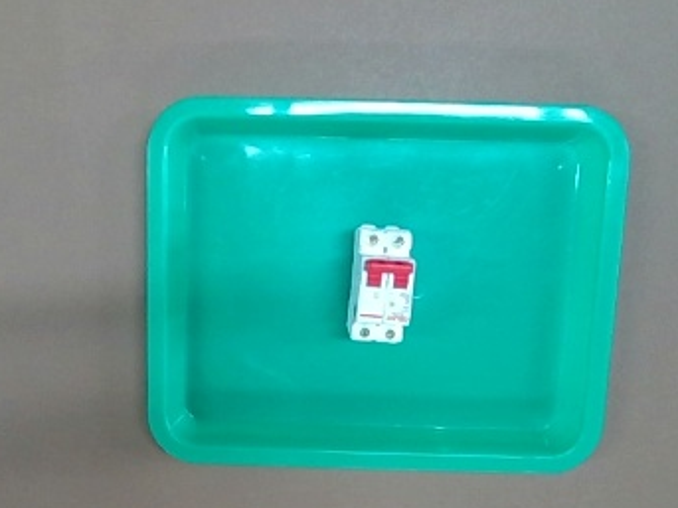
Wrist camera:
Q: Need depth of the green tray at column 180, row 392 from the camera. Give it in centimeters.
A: It's about 57.1 cm away.
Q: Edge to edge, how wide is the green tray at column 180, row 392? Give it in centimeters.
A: It measures about 33.4 cm.
